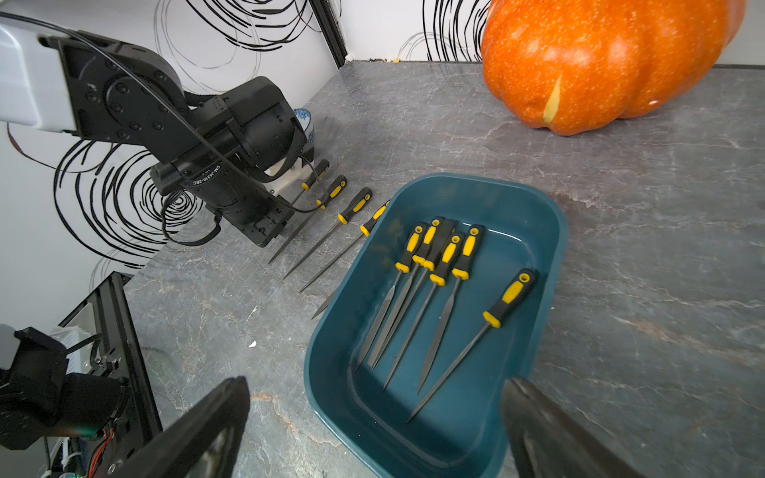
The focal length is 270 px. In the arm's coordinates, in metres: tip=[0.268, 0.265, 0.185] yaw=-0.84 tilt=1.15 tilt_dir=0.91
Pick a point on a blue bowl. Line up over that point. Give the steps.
Blue bowl: pixel (452, 442)
Spot straight below the gripper: (452, 429)
Gap right in the image ≈ -0.002 m
Gap up in the image ≈ -0.008 m
Image right, in the arm's axes = (cos(yaw), sin(yaw)) = (cos(-0.84), sin(-0.84)) = (0.667, -0.745)
Image up, in the arm's axes = (-sin(yaw), cos(yaw)) = (0.745, 0.667)
Move = gap right × image right + gap up × image up = -0.002 × (0.667, -0.745) + (-0.008) × (0.745, 0.667) = (-0.007, -0.004) m
New position = tip + move = (0.268, 0.265) + (-0.007, -0.004) = (0.261, 0.261) m
Distance to move = √((-0.007)² + (-0.004)²) = 0.008 m
Lined up already (within 0.02 m)? 0.008 < 0.02, so yes
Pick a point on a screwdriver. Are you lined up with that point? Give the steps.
Screwdriver: pixel (516, 291)
Spot straight below the gripper: (452, 429)
Gap right in the image ≈ 0.076 m
Gap up in the image ≈ 0.097 m
Image right, in the arm's axes = (cos(yaw), sin(yaw)) = (cos(-0.84), sin(-0.84)) = (0.667, -0.745)
Image up, in the arm's axes = (-sin(yaw), cos(yaw)) = (0.745, 0.667)
Move = gap right × image right + gap up × image up = 0.076 × (0.667, -0.745) + 0.097 × (0.745, 0.667) = (0.123, 0.008) m
New position = tip + move = (0.268, 0.265) + (0.123, 0.008) = (0.391, 0.273) m
Distance to move = √(0.123² + 0.008²) = 0.123 m
Lined up (within 0.02 m)? 0.123 ≥ 0.02, so no
